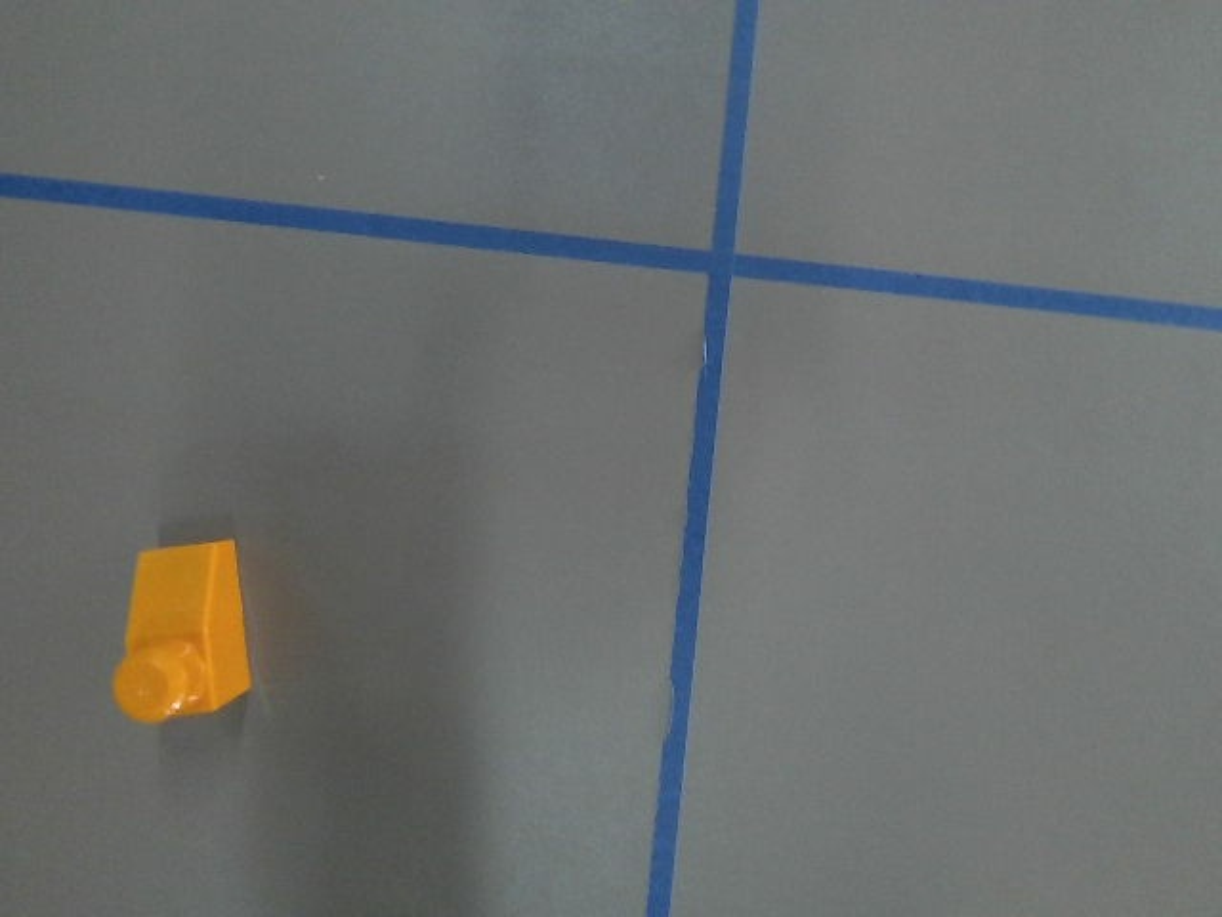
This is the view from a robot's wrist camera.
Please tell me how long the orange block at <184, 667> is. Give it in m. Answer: about 0.067 metres
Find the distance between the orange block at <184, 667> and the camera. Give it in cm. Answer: about 32.3 centimetres
